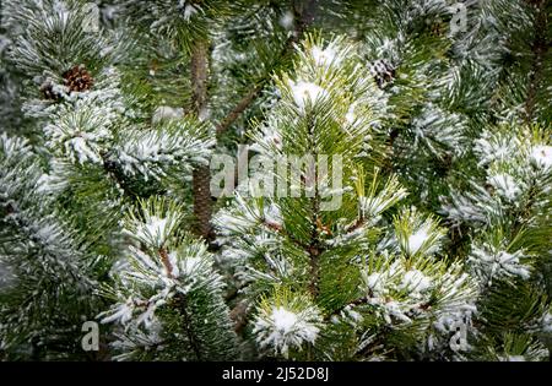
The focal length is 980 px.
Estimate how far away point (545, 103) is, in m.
2.077
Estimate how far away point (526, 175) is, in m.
1.757
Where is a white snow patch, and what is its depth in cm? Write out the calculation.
Location: (306, 93)
Edges: (292, 92), (326, 93)
Apparent size = √((326 − 292)² + (93 − 92)²) = 34 px
Real size ≈ 5.5 cm
Depth = focal length × real size / apparent size = 980 × 5.5 / 34 = 158.5 cm
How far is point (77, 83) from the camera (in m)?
1.916
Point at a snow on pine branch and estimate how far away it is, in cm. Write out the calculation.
Location: (163, 150)
Edges: (113, 158), (214, 141)
Apparent size = √((214 − 113)² + (158 − 141)²) = 102 px
Real size ≈ 19.5 cm
Depth = focal length × real size / apparent size = 980 × 19.5 / 102 = 187.4 cm
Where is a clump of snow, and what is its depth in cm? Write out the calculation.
Location: (287, 327)
Edges: (253, 331), (319, 324)
Apparent size = √((319 − 253)² + (331 − 324)²) = 66 px
Real size ≈ 11.0 cm
Depth = focal length × real size / apparent size = 980 × 11.0 / 66 = 163.3 cm
